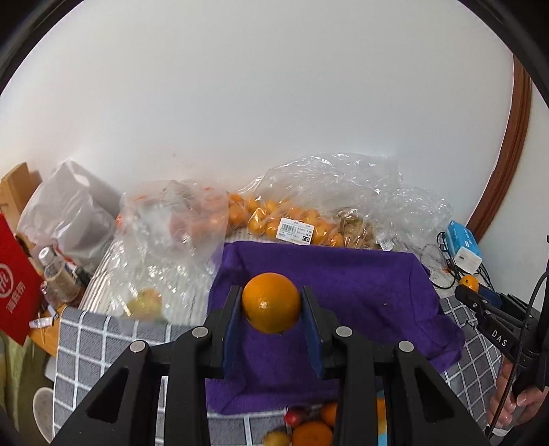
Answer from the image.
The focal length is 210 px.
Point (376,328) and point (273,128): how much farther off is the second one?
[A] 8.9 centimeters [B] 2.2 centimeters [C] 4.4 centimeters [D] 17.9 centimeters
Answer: [A]
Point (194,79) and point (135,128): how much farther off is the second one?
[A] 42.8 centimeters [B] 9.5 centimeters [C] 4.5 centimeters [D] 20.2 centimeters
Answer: [C]
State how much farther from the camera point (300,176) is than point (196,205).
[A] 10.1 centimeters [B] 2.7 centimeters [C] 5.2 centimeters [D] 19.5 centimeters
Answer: [C]
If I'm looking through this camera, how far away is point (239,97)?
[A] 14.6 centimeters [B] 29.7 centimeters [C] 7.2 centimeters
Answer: [B]
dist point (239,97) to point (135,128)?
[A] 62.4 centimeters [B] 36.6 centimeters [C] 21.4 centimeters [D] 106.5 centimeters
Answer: [C]
